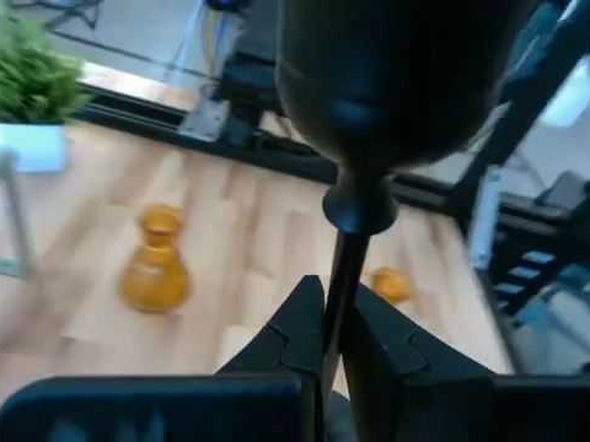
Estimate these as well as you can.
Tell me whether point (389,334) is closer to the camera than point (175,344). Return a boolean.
True
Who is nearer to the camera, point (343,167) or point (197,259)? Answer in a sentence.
Point (343,167) is in front.
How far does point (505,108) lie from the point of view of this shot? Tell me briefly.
53.2 centimetres or so.
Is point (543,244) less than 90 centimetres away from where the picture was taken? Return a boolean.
True
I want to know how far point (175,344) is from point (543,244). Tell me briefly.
approx 61.5 centimetres
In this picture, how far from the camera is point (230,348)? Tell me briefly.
Approximately 36.8 centimetres.
